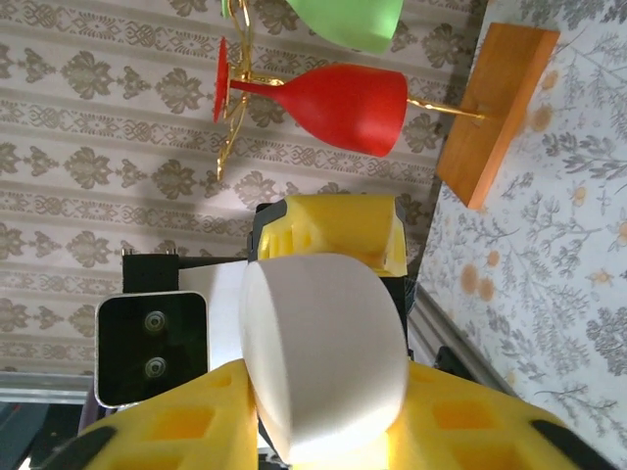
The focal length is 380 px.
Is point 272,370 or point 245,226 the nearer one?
point 272,370

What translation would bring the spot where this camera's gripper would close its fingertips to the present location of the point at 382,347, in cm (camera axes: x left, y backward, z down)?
(-1.1, 2.2, -1.5)

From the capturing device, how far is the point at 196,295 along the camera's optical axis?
0.514ft

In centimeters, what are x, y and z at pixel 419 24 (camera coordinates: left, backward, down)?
(-16.7, -61.1, -33.8)

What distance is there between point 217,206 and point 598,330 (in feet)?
1.810

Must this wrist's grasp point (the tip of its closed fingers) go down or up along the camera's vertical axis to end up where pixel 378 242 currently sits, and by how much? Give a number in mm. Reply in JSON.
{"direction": "up", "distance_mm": 33}

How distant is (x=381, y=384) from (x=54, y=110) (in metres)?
0.697

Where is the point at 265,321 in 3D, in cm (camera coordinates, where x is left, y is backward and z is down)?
(1.0, -7.3, 1.7)

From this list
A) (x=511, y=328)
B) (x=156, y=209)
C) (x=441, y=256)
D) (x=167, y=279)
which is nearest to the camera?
(x=167, y=279)

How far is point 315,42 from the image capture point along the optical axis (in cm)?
60.1

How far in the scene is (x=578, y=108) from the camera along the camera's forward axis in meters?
0.358

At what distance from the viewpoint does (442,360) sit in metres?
0.538

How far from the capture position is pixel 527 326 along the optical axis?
39.1cm

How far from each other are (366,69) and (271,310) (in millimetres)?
332

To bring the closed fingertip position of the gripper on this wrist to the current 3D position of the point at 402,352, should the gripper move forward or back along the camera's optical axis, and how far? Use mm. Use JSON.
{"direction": "back", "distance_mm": 20}

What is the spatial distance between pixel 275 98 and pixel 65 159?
0.445 meters

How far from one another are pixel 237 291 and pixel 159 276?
3.6cm

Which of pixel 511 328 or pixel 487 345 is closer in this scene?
pixel 511 328

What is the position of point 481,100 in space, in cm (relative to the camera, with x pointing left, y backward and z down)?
(-21.4, -49.2, -17.4)

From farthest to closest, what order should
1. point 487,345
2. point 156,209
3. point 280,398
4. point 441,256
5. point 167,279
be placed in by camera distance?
point 156,209
point 441,256
point 487,345
point 167,279
point 280,398

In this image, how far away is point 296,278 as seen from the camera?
75 millimetres

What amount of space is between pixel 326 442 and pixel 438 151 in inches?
26.64

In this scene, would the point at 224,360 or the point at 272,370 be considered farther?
the point at 224,360

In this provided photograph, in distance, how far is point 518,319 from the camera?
0.405 meters

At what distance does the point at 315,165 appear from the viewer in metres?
0.662

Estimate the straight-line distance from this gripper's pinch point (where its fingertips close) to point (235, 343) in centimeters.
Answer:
9.4

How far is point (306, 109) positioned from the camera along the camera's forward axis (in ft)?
1.152
